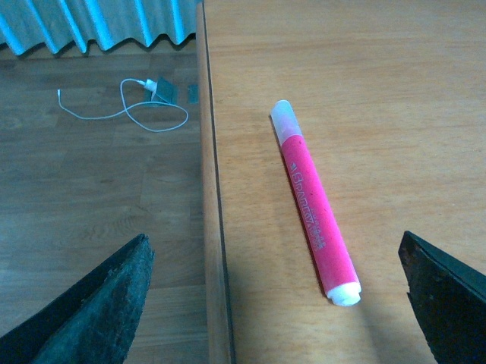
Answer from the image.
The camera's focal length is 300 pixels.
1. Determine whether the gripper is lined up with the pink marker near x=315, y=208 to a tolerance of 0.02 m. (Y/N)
N
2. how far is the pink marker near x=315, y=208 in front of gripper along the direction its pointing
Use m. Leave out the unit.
0.051
